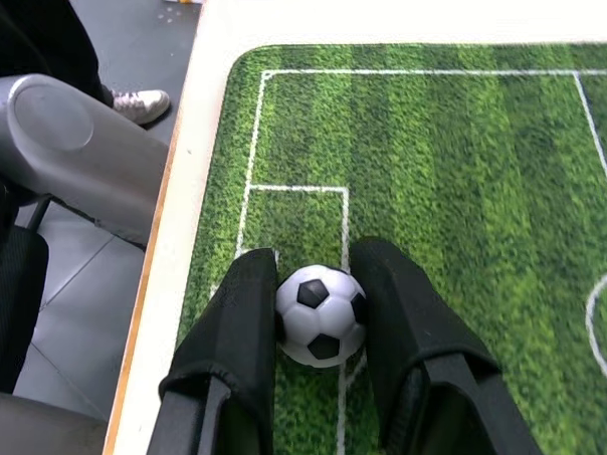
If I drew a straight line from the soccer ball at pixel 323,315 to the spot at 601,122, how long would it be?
10.4 cm.
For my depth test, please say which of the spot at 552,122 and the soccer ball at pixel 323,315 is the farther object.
The spot at 552,122.
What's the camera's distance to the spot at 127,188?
35.3 cm.
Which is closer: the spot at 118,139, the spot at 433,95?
The spot at 433,95.
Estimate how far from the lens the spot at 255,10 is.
15.3 cm.
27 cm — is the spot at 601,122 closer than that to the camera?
Yep.
